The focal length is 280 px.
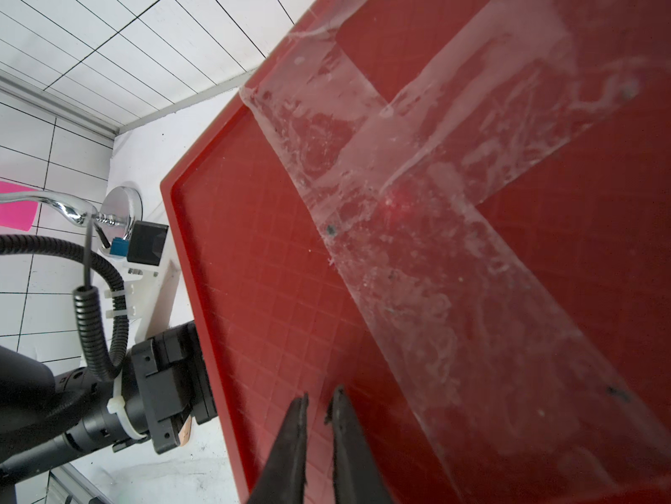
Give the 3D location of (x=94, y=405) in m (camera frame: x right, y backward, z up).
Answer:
(-0.161, -0.174, -0.095)

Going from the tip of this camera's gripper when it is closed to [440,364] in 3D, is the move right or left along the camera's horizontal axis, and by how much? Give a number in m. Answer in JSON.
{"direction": "right", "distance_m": 0.036}

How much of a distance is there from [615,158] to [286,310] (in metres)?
0.110

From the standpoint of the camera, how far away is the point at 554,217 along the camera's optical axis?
0.265 feet

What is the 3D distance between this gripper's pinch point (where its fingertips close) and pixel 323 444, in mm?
10

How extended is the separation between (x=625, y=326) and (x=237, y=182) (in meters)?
0.148

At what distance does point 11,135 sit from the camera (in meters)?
0.552

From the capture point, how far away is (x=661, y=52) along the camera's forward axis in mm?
77

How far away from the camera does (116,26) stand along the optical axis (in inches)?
16.30

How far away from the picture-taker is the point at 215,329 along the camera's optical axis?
5.17 inches

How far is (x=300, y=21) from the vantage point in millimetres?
135

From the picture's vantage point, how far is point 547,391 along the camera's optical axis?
7.5 centimetres

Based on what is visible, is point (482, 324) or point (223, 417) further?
point (223, 417)

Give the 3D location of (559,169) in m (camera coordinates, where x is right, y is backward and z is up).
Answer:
(0.061, -0.082, 0.021)

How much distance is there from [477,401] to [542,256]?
1.66 inches

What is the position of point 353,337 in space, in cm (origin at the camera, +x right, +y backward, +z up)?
(0.6, -10.1, -2.9)

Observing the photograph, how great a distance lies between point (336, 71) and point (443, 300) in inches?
3.84

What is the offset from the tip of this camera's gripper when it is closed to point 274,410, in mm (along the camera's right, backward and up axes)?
(-22, -18, -2)

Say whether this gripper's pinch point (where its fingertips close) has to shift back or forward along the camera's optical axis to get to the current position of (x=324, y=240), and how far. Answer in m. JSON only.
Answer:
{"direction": "forward", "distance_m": 0.021}

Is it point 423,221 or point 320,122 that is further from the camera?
point 320,122

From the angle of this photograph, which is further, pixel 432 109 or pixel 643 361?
pixel 432 109

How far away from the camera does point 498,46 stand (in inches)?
3.73

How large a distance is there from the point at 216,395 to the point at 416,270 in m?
0.099

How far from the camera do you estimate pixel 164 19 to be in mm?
397

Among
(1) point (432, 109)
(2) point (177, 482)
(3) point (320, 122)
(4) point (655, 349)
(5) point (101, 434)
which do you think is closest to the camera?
(4) point (655, 349)

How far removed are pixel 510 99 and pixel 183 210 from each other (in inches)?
6.16

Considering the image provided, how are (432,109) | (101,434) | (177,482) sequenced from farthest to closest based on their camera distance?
1. (177,482)
2. (101,434)
3. (432,109)
